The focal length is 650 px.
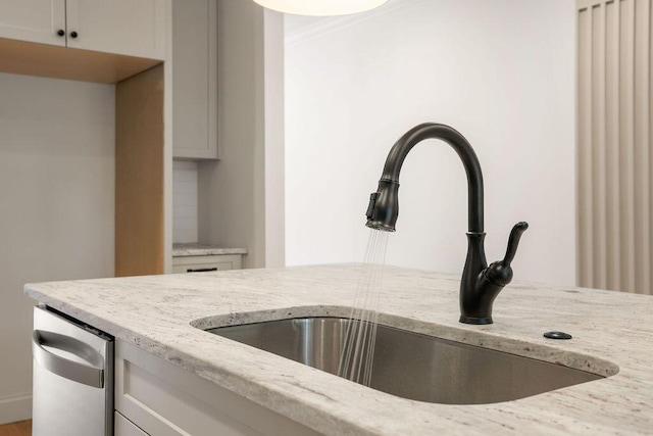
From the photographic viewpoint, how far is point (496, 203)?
188 inches

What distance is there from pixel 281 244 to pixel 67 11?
1.62 m

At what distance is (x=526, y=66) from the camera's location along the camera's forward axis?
4586 millimetres

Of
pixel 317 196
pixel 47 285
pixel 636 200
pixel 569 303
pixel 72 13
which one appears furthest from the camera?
pixel 317 196

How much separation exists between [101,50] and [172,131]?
0.66 m

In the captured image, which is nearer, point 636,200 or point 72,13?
point 72,13

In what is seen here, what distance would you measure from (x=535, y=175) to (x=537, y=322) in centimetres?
345

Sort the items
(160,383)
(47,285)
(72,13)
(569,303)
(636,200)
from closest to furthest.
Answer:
(160,383)
(569,303)
(47,285)
(72,13)
(636,200)

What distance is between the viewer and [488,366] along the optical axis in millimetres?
1146

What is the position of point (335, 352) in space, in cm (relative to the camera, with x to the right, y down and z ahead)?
(2, 30, 146)

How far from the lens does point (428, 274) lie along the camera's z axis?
2109 millimetres

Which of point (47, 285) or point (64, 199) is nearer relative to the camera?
point (47, 285)

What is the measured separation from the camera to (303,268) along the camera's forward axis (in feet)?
7.39

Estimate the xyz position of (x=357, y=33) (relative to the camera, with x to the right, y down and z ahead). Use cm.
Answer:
(30, -176, 623)

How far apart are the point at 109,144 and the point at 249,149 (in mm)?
795

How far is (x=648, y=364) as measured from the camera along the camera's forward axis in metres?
0.95

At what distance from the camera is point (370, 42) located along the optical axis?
6062 millimetres

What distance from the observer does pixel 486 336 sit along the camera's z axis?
1152 millimetres

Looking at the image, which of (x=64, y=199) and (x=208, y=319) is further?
(x=64, y=199)

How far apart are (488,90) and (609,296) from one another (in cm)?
349

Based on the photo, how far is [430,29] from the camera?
5.38m

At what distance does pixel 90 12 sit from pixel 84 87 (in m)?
0.61

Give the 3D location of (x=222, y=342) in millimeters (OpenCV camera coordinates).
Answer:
(-169, 203, 1066)
